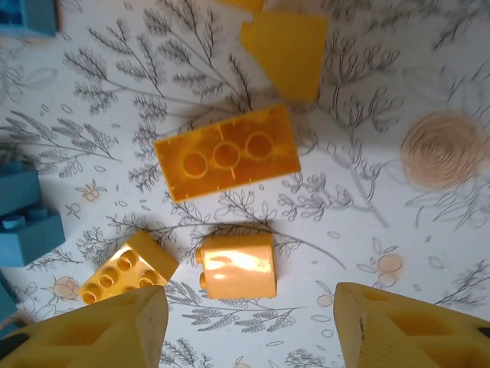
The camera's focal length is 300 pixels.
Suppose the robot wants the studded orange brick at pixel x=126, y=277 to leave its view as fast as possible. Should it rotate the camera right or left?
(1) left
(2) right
(2)

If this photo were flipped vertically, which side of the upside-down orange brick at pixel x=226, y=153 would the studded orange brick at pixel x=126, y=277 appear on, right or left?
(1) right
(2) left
(2)

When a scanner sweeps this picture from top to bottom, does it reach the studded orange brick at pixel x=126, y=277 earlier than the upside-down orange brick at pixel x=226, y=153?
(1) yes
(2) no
(2)

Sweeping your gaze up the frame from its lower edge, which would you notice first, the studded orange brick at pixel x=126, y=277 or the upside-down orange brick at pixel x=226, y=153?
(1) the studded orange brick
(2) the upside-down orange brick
(1)

